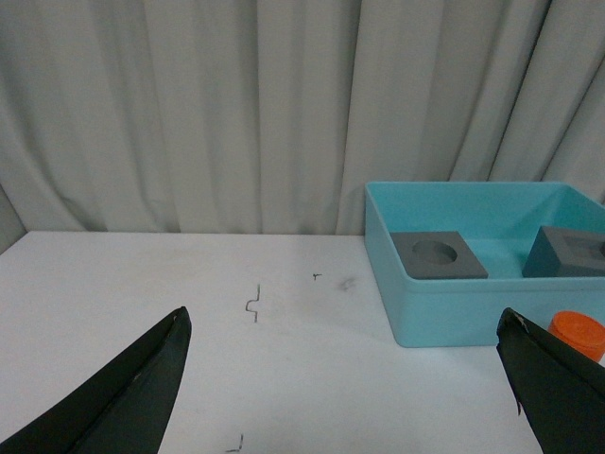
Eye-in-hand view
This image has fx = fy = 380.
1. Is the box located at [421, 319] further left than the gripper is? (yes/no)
no
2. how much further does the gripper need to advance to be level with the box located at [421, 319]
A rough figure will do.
The approach-axis offset between the TCP and the box located at [421, 319] is 214 millimetres.
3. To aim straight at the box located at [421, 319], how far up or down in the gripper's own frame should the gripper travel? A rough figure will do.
The up/down move of the end effector in its own frame that lines it up with the box located at [421, 319] is 202 millimetres down.
